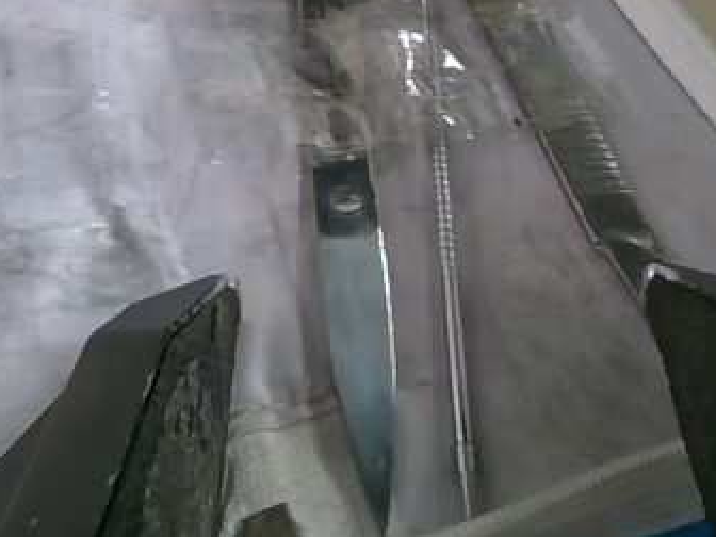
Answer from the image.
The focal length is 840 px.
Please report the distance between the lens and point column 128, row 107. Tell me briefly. From the lens, point column 128, row 107 is about 12.2 cm away.
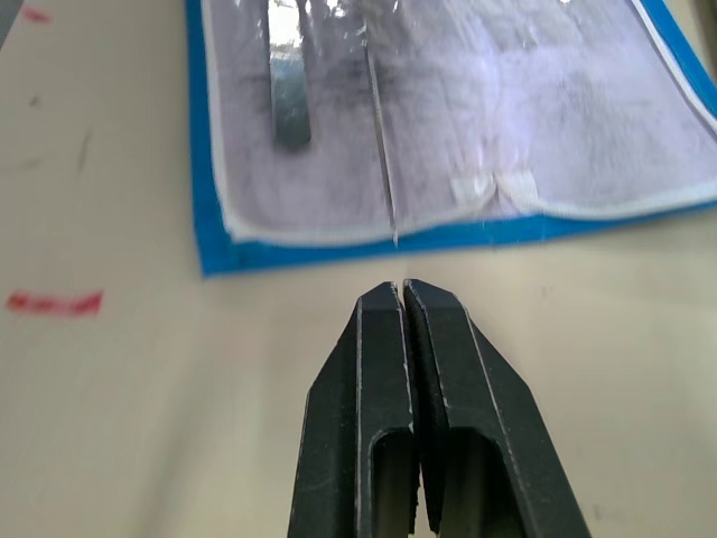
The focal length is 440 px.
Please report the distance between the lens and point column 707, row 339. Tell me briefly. From the lens, point column 707, row 339 is about 13.0 cm away.
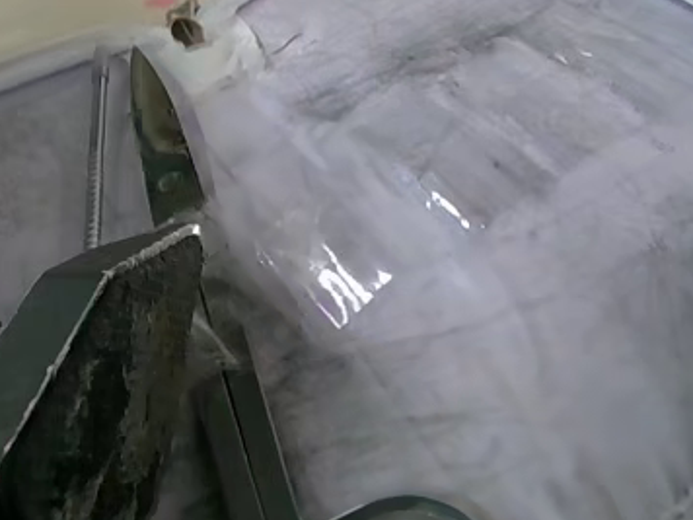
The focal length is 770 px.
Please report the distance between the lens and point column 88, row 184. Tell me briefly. From the lens, point column 88, row 184 is about 12.4 cm away.
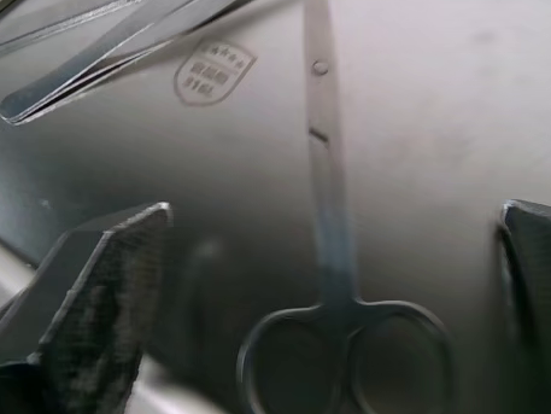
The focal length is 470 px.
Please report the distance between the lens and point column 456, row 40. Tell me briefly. From the lens, point column 456, row 40 is about 12.3 cm away.
